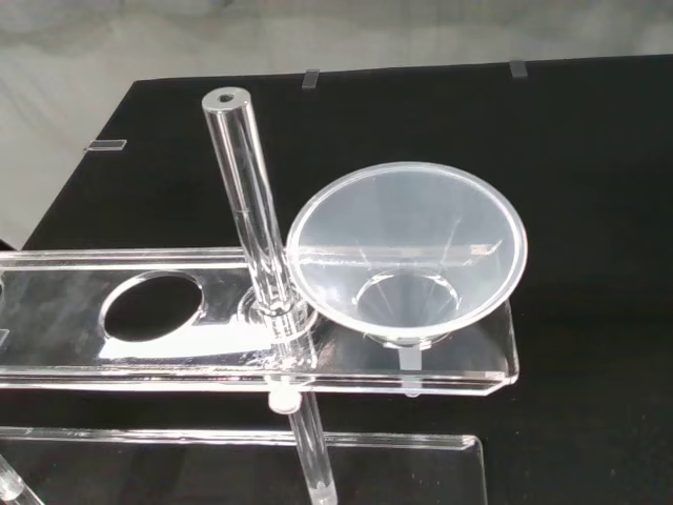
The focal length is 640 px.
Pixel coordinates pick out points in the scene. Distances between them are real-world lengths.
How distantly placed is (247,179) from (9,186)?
1354 millimetres

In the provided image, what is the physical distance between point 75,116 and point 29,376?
1115 millimetres

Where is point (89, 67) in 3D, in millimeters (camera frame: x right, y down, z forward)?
(-454, -340, 1181)

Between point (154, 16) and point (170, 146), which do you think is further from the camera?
point (154, 16)

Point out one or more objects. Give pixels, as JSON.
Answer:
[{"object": "clear stand", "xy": [188, 347]}]

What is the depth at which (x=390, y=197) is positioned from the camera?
27.7 centimetres

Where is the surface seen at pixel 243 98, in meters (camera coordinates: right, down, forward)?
(-0.032, -0.051, 0.212)

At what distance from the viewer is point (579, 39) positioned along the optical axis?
1130 mm

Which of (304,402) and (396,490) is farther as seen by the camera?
(396,490)

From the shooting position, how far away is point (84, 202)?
2.200ft

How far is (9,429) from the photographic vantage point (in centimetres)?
47.1

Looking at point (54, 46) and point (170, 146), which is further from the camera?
point (54, 46)

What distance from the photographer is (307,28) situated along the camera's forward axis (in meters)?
1.120

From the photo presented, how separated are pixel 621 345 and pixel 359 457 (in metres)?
0.212

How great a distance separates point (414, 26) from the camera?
1116mm

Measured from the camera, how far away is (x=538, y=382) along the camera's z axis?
1.508 ft

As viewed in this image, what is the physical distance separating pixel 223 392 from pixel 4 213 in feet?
3.895

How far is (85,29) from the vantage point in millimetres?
1124
